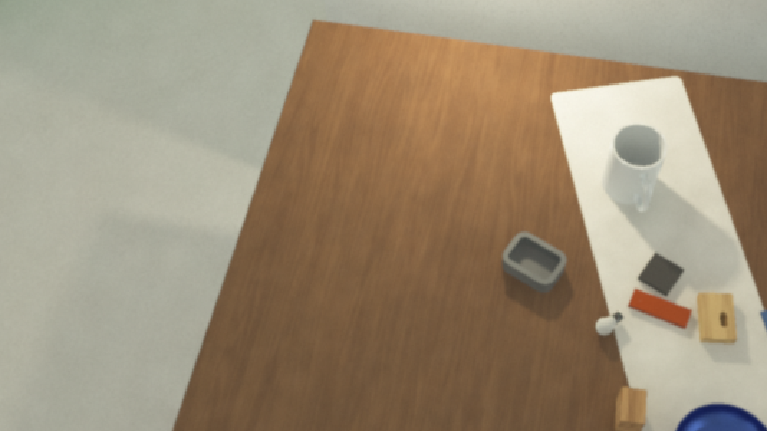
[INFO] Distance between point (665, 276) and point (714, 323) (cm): 9.3 centimeters
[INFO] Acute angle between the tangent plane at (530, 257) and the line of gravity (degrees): 89 degrees
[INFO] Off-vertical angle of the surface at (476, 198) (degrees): 90 degrees
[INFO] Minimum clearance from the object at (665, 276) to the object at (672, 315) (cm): 0.9 centimeters
